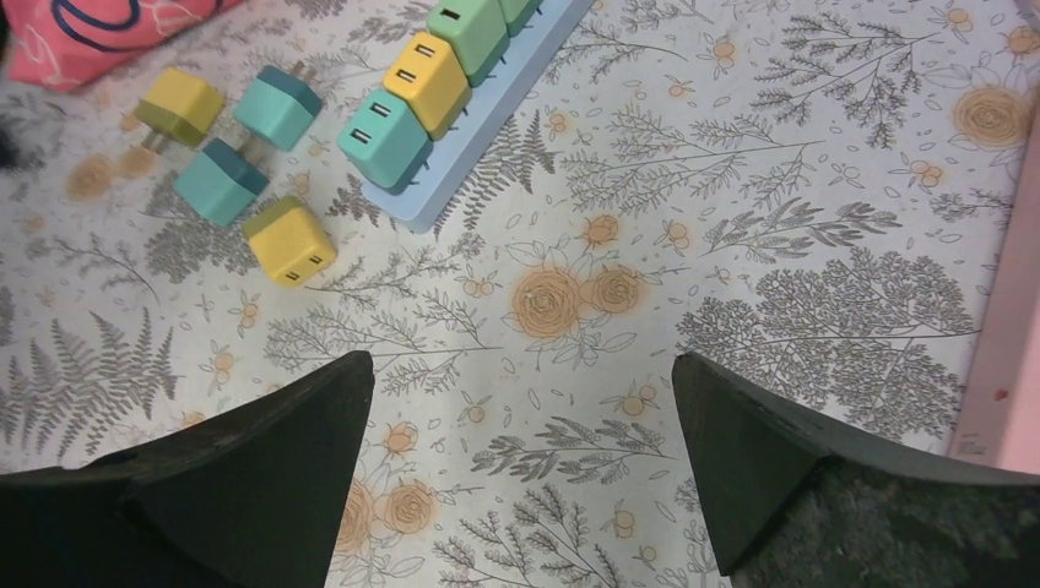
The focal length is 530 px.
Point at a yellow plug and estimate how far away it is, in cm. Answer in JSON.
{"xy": [423, 80], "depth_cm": 28.6}
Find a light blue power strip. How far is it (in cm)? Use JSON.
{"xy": [417, 205], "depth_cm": 31.8}
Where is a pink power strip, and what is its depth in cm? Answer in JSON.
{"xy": [998, 428], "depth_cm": 23.3}
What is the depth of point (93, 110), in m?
0.42
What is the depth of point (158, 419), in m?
0.34
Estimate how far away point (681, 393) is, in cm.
14.4
